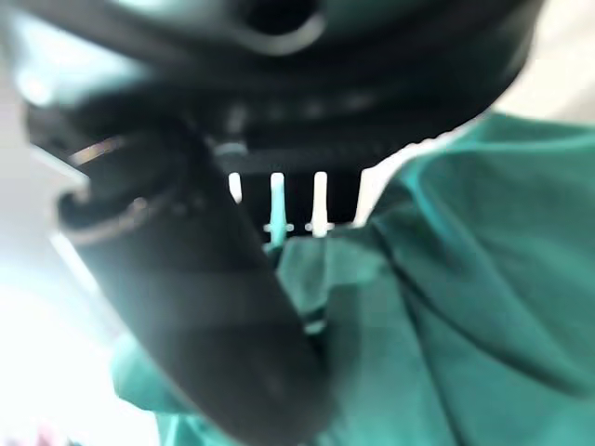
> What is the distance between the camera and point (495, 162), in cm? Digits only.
9.3
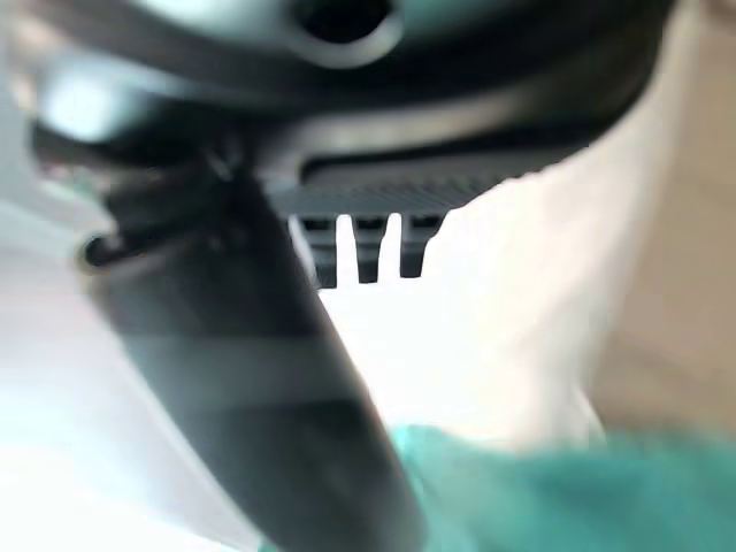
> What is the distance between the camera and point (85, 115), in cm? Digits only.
6.1
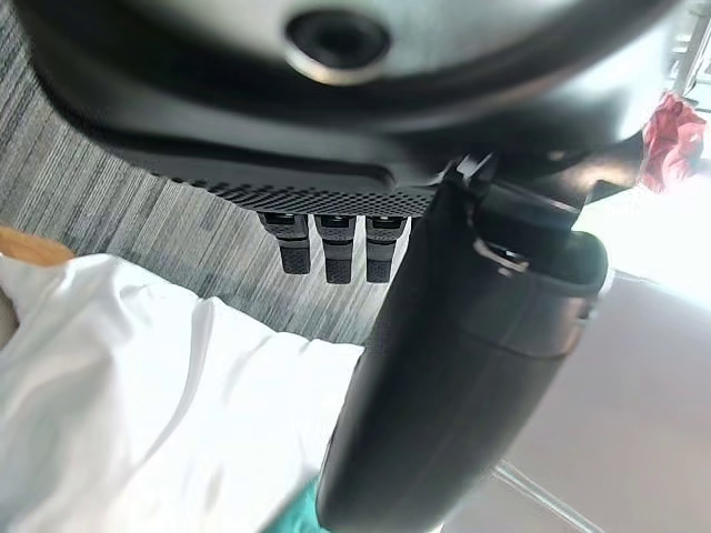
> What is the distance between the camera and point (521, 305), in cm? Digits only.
5.5
